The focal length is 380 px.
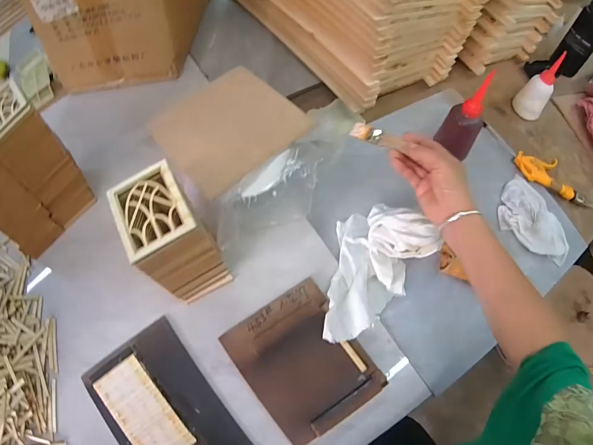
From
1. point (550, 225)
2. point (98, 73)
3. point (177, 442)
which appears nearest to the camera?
point (177, 442)

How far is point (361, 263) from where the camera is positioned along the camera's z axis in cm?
49.6

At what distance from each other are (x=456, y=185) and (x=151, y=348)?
0.44 m

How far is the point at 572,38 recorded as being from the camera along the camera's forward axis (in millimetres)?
659

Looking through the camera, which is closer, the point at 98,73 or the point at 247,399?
the point at 247,399

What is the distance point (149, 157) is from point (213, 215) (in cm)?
15.7

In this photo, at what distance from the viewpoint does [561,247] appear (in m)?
0.50

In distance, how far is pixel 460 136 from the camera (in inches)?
20.79

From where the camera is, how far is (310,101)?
0.67m

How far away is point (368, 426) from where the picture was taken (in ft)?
1.36

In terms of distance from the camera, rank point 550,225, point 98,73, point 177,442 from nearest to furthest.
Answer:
1. point 177,442
2. point 550,225
3. point 98,73

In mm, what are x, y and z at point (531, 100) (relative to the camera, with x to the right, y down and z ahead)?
(455, -256, 609)

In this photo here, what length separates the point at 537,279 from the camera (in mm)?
499

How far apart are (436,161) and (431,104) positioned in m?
0.27

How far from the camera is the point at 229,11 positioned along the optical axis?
0.72 m

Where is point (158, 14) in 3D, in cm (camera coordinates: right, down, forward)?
(-22.2, -32.7, 49.5)

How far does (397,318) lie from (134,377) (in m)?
0.36

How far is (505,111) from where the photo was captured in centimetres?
67.1

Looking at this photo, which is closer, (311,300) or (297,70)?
(311,300)

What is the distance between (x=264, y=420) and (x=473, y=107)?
51.7 cm

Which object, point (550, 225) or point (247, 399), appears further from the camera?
point (550, 225)

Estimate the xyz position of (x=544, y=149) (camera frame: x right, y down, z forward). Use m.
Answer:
(0.502, -0.164, 0.639)

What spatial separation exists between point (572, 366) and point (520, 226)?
1.040ft
